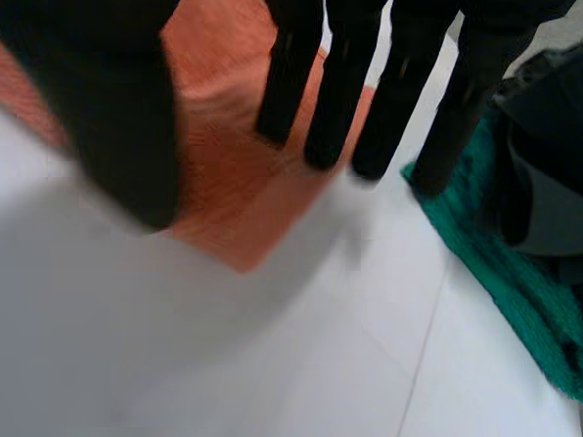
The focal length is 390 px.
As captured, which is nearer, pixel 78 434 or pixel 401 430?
pixel 78 434

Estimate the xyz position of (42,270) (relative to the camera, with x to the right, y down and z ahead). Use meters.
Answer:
(-0.071, 0.015, 0.110)

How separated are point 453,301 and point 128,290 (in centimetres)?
17.6

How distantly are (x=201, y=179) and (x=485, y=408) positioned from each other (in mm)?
175

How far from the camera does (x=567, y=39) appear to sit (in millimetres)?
505

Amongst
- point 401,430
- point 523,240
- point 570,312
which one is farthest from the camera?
point 570,312

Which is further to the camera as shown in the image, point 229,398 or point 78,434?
point 229,398

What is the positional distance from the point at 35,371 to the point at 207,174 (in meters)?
0.09

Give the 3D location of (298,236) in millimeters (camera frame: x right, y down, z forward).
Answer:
(3, 8, 174)

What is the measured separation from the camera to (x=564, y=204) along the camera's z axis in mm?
176

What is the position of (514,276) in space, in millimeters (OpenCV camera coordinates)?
(137, 36, 235)

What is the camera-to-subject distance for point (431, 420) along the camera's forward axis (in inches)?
6.48

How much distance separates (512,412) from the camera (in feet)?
0.65

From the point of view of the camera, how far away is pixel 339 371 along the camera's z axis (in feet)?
0.49

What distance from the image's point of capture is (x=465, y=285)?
23.4 cm

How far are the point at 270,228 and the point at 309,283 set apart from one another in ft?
0.10

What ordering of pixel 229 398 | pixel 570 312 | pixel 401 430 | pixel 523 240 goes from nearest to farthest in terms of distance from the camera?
pixel 229 398 → pixel 401 430 → pixel 523 240 → pixel 570 312

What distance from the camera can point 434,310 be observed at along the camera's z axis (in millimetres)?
204

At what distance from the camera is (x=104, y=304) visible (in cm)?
11.4

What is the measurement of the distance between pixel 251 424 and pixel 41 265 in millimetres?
79

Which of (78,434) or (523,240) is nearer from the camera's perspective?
(78,434)

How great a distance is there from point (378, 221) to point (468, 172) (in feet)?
0.22

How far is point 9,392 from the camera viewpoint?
9.2 cm
